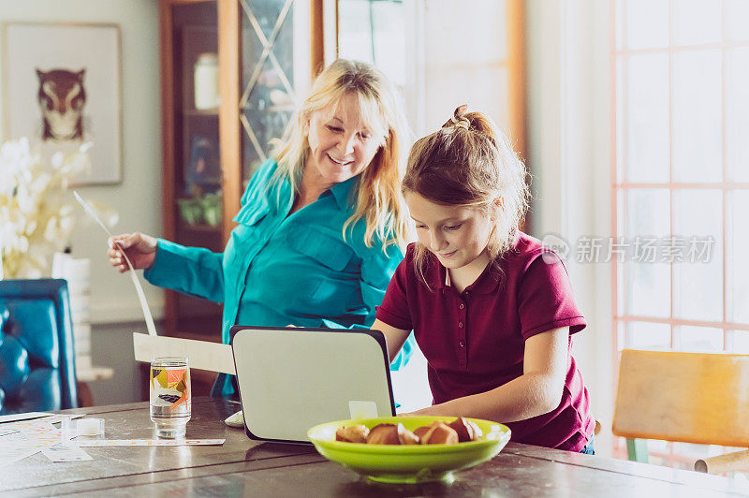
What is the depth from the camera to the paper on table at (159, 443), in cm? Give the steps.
Edge pixels: (74, 443), (224, 442)
Real span across the view ≈ 26.8 cm
Apparent span = √((224 − 74)² + (443 − 442)²) = 150 px
Focal length ≈ 1590 px
Distance = focal length × real span ÷ apparent span = 1590 × 26.8 ÷ 150 = 284.1 cm
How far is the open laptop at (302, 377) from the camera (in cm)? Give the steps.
Edge pixels: (236, 383), (391, 383)
Real span across the view ≈ 27.1 cm
Apparent span = 391 − 236 = 155 px
Distance = focal length × real span ÷ apparent span = 1590 × 27.1 ÷ 155 = 278.0 cm
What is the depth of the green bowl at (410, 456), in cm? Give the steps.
Edge pixels: (308, 437), (511, 437)
Real span across the view ≈ 31.3 cm
Apparent span = 511 − 308 = 203 px
Distance = focal length × real span ÷ apparent span = 1590 × 31.3 ÷ 203 = 245.2 cm
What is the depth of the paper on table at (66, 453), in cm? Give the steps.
Edge pixels: (41, 450), (92, 458)
Real span across the view ≈ 9.0 cm
Apparent span = √((92 − 41)² + (458 − 450)²) = 52 px
Distance = focal length × real span ÷ apparent span = 1590 × 9.0 ÷ 52 = 275.2 cm
